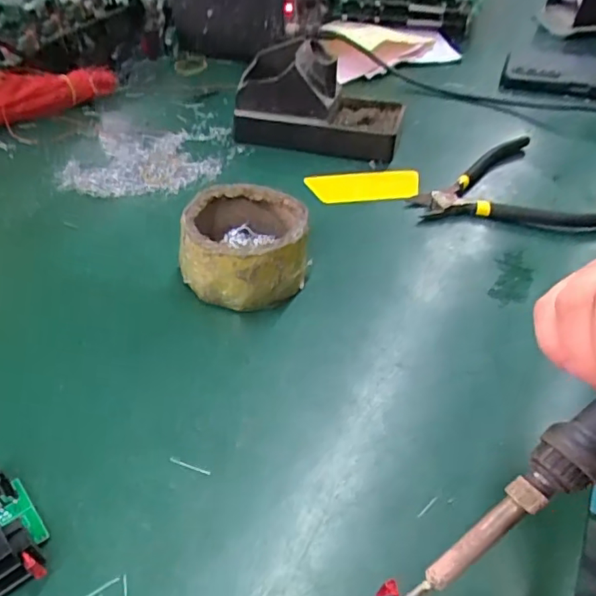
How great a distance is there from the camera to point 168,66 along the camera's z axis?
65.4cm

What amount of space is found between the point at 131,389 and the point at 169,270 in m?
0.109

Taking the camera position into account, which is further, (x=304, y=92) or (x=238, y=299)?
(x=304, y=92)

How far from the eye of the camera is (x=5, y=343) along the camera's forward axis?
333mm

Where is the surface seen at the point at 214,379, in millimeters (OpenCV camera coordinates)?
(-51, 50, 314)

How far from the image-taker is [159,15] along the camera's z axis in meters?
0.730

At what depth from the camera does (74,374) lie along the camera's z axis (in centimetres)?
31.4

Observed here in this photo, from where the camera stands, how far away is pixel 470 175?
0.486m

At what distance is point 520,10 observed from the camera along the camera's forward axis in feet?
2.925

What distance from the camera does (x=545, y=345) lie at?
243mm

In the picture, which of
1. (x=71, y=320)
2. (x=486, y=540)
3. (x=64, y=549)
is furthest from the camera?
(x=71, y=320)

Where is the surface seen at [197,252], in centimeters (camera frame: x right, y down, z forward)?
(-6.6, -2.8, 34.1)

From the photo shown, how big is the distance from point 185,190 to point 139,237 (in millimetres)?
75

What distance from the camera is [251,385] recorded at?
0.313 m

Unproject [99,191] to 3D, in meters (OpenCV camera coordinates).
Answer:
(-0.172, -0.090, 0.456)

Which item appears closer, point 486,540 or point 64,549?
point 486,540

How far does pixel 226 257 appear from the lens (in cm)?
33.4

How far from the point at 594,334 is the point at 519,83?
0.469m

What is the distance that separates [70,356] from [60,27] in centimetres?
47.1

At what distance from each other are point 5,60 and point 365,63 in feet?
1.304

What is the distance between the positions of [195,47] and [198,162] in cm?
23.4

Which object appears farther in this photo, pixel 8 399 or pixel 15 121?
pixel 15 121

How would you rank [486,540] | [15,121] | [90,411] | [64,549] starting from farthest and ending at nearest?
[15,121] → [90,411] → [64,549] → [486,540]
